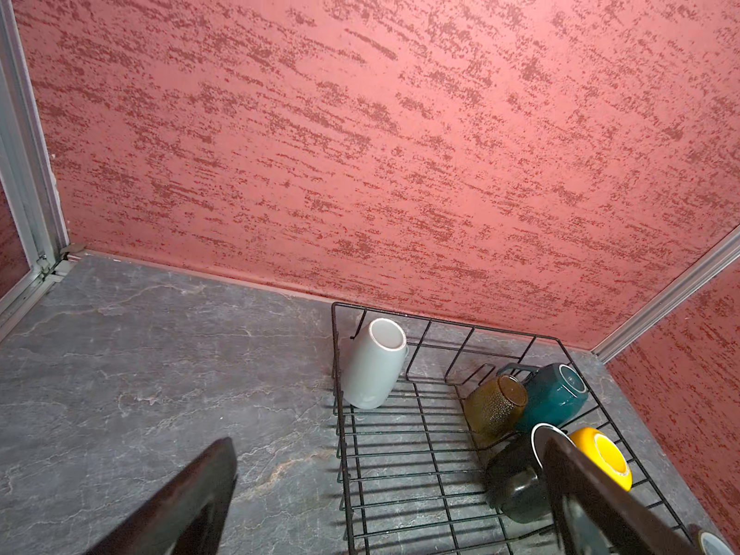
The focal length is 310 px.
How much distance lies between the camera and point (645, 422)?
2.398 ft

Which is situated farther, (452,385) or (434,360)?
(434,360)

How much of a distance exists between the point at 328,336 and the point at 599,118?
1.714 feet

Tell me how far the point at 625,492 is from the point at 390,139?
0.44m

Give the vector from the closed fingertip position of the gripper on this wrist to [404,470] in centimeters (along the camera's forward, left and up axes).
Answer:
(32.9, -4.4, -19.4)

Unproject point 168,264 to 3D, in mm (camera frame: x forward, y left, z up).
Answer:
(549, 339, 21)

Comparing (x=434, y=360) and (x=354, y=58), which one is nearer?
(x=354, y=58)

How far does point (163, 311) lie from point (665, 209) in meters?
0.88

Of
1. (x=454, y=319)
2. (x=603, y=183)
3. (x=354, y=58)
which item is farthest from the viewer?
(x=454, y=319)

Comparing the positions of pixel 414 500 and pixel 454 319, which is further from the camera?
pixel 454 319

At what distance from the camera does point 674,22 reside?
1.206 feet

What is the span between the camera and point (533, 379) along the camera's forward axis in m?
0.49

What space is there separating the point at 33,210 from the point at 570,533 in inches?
24.85

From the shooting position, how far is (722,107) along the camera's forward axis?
0.44 metres

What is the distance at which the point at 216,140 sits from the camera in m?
0.43

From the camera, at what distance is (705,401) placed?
2.078 ft

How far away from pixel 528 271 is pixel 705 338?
1.461 ft

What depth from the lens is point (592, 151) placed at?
0.47 meters

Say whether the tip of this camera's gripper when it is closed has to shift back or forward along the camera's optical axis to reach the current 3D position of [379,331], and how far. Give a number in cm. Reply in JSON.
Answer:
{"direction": "forward", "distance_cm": 31.6}

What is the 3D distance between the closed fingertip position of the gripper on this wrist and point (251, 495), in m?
0.33

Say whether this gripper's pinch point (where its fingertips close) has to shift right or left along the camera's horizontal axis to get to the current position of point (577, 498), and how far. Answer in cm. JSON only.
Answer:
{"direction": "right", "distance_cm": 4.8}

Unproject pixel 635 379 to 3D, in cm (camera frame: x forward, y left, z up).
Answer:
(76.6, -69.0, -24.5)

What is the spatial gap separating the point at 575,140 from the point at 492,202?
0.471 ft

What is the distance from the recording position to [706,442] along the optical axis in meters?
0.62

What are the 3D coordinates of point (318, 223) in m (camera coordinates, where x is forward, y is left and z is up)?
(0.517, 0.083, 0.084)

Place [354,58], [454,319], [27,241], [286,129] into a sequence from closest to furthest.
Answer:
[354,58]
[286,129]
[27,241]
[454,319]

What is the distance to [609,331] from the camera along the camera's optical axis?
0.80 m
